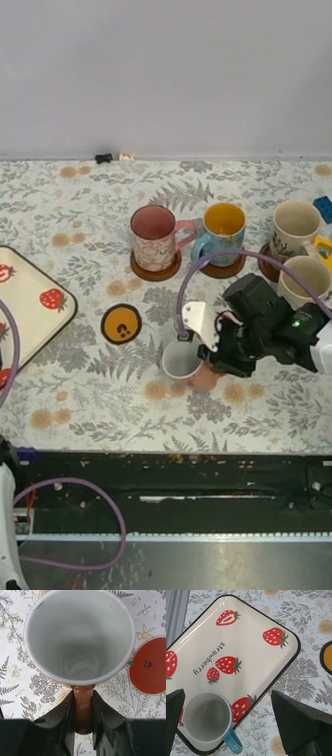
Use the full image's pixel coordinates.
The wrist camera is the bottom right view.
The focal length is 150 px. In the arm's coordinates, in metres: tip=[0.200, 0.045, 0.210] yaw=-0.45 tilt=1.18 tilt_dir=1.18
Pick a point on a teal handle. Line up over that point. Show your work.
Teal handle: at (232, 741)
Where the gripper would land: (240, 708)
Gap right in the picture ≈ -0.008 m
Gap up in the picture ≈ -0.061 m
Picture right, in the arm's axes = (cos(yaw), sin(yaw)) = (cos(-0.45), sin(-0.45)) = (0.900, -0.435)
Picture up, in the arm's axes = (-sin(yaw), cos(yaw)) = (0.435, 0.900)
Move = gap right × picture right + gap up × picture up = -0.008 × (0.900, -0.435) + (-0.061) × (0.435, 0.900) = (-0.034, -0.051) m
Target = tip + move = (0.200, 0.045) + (-0.034, -0.051) = (0.166, -0.006) m
Length of the move = √((-0.034)² + (-0.051)²) = 0.061 m
Lined up to begin with (within 0.02 m)? 0.061 ≥ 0.02, so no
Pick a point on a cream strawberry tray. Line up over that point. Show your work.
Cream strawberry tray: at (248, 635)
Where the gripper would land: (240, 708)
Gap right in the picture ≈ 0.024 m
Gap up in the picture ≈ 0.185 m
Picture right, in the arm's axes = (cos(yaw), sin(yaw)) = (cos(-0.45), sin(-0.45)) = (0.900, -0.435)
Picture up, in the arm's axes = (-sin(yaw), cos(yaw)) = (0.435, 0.900)
Move = gap right × picture right + gap up × picture up = 0.024 × (0.900, -0.435) + 0.185 × (0.435, 0.900) = (0.102, 0.156) m
Target = tip + move = (0.200, 0.045) + (0.102, 0.156) = (0.302, 0.201) m
Length of the move = √(0.102² + 0.156²) = 0.186 m
Lined up to begin with (within 0.02 m)? 0.186 ≥ 0.02, so no
